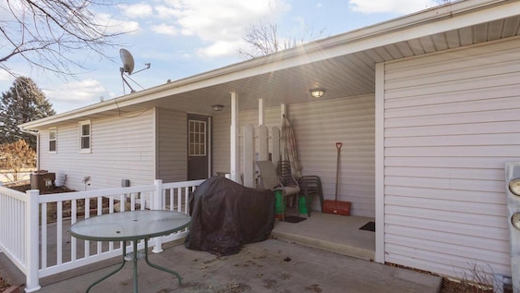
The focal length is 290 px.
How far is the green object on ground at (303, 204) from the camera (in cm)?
541.8
